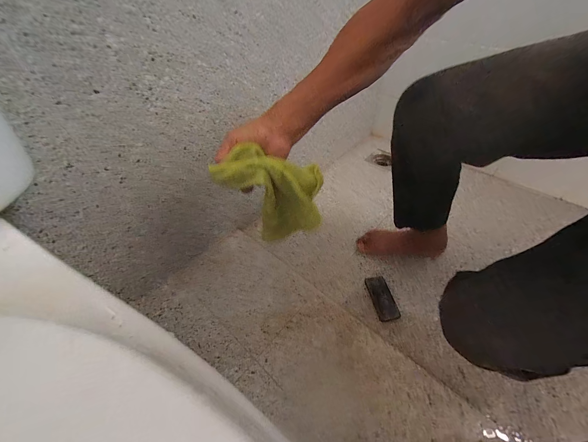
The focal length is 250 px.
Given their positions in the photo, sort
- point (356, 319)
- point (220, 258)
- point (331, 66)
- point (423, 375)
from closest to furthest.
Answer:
point (331, 66)
point (423, 375)
point (356, 319)
point (220, 258)

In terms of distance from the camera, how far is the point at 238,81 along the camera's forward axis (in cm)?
50.2

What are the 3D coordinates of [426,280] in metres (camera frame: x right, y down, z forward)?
(0.337, 0.151, 0.633)

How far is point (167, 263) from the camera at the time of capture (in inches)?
22.93

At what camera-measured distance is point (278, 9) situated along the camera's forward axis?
0.490 m

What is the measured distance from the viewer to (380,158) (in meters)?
1.016

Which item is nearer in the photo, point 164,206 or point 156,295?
point 164,206

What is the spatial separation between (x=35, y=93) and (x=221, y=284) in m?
0.455

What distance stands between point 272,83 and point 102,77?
0.334m

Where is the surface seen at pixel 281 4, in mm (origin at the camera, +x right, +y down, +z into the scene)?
(-25, -427, 490)

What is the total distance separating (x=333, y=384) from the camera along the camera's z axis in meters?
0.465

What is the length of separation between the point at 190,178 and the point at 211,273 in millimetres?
243

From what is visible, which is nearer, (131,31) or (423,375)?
(131,31)

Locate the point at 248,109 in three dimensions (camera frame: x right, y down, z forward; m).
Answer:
(-0.101, -0.247, 0.550)

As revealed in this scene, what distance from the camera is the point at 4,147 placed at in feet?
0.780

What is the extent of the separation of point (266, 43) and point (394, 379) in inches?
27.68

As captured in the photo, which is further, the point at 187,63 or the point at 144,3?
the point at 187,63

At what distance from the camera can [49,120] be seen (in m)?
0.319

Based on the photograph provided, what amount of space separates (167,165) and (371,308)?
0.534 meters

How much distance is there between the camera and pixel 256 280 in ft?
2.003

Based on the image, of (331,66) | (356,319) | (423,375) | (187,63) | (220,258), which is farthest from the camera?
(220,258)

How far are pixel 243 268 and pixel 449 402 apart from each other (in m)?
0.492

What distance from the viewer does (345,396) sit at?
1.483ft
